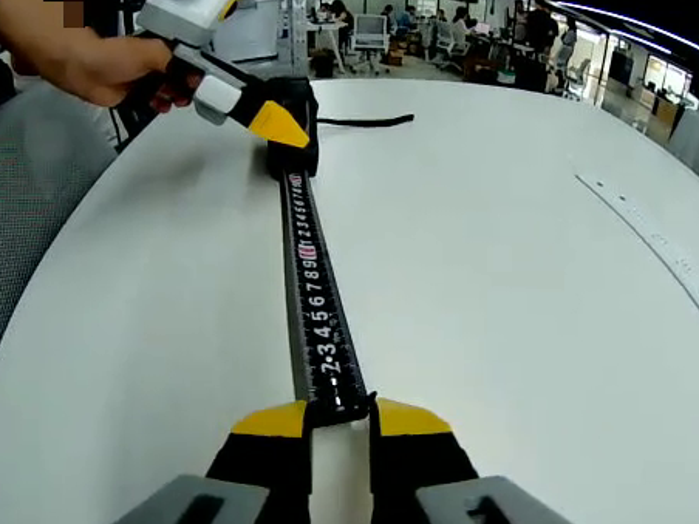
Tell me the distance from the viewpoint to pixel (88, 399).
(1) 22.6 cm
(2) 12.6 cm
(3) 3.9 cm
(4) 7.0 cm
(2)
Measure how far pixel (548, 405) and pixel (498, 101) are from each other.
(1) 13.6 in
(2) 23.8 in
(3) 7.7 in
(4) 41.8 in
(2)
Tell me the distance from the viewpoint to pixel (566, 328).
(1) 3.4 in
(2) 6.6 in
(2)
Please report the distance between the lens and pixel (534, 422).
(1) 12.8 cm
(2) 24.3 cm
(1)
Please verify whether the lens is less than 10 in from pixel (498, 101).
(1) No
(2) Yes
(1)
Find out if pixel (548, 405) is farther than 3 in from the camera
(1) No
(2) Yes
(2)
